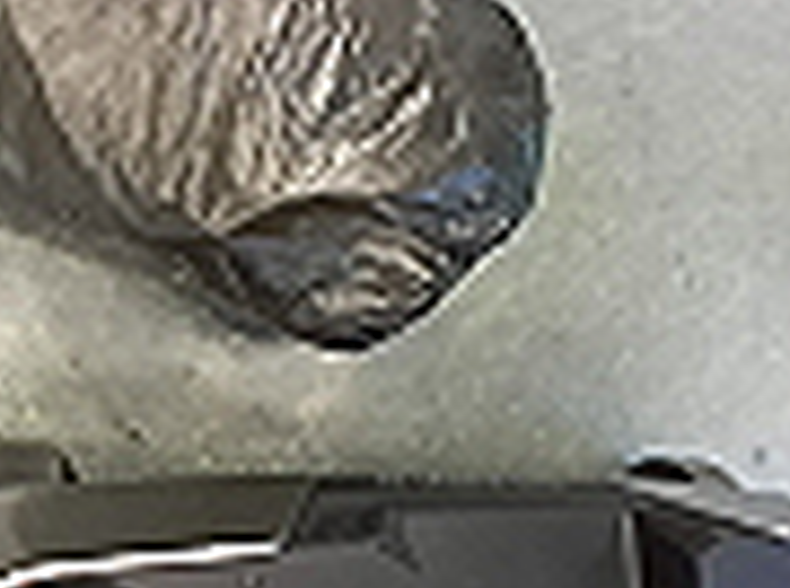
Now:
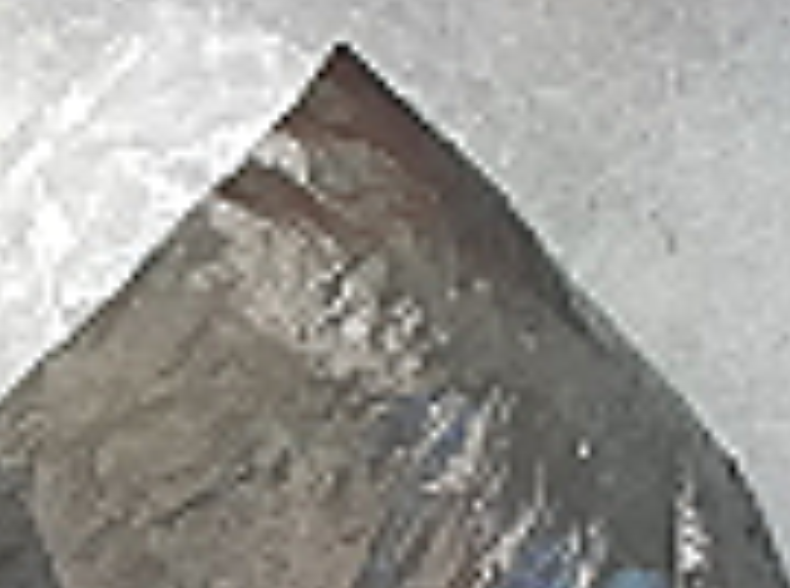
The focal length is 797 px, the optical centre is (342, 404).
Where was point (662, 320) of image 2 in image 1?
out of view
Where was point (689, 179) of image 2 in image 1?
out of view
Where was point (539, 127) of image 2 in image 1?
out of view
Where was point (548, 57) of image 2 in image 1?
out of view
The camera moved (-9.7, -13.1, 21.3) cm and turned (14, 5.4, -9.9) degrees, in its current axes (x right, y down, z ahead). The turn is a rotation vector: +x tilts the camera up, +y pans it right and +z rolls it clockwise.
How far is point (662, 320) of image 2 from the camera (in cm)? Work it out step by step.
Match in image 1: out of view, so can't triangulate
Estimated depth ≈ 60.8 cm
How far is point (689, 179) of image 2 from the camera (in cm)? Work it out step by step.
Match in image 1: out of view, so can't triangulate
Estimated depth ≈ 63.3 cm
